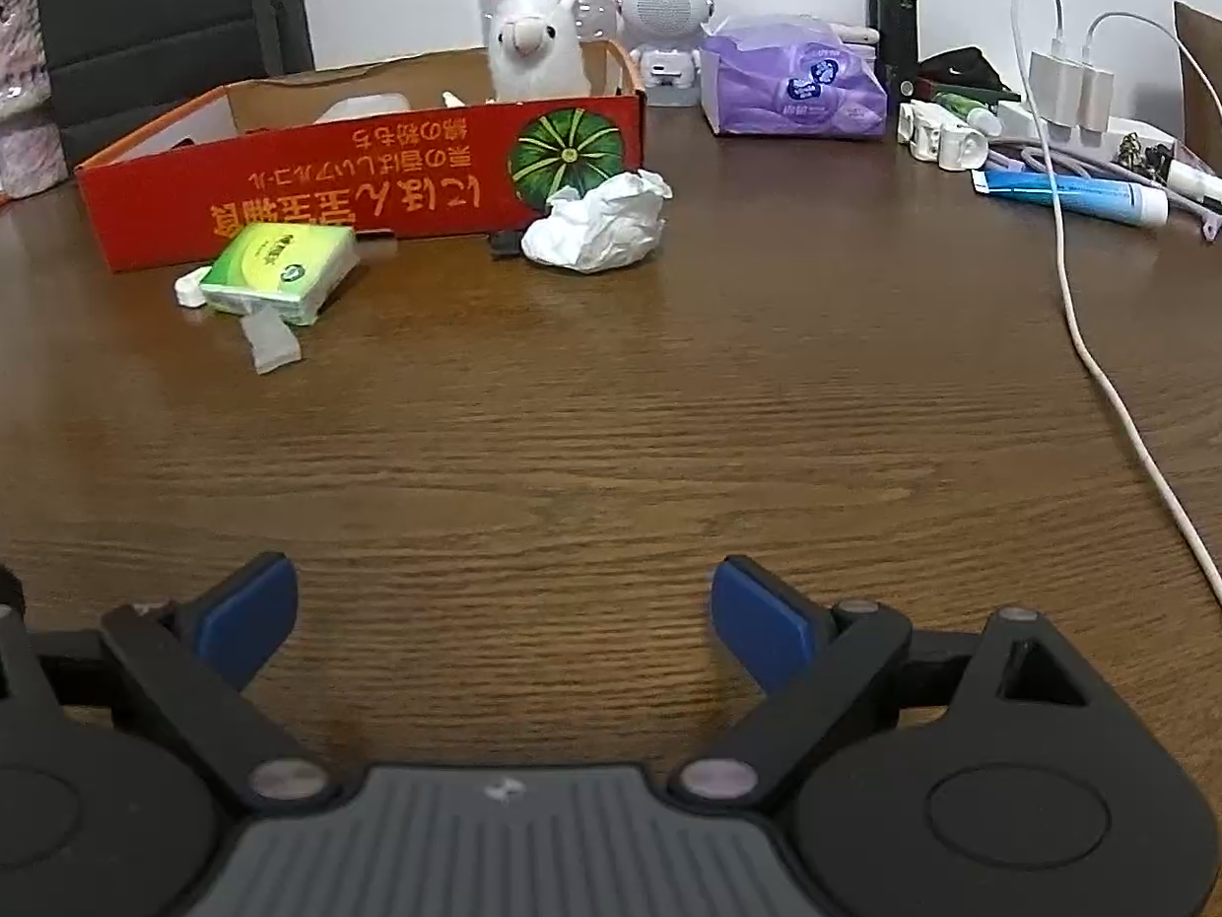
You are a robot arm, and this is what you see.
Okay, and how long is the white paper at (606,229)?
It comes to about 66 millimeters.
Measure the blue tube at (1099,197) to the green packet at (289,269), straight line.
Somewhere around 497 millimeters.
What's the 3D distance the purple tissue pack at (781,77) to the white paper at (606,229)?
approx 284 millimeters
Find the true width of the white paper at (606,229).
Approximately 36 millimeters.
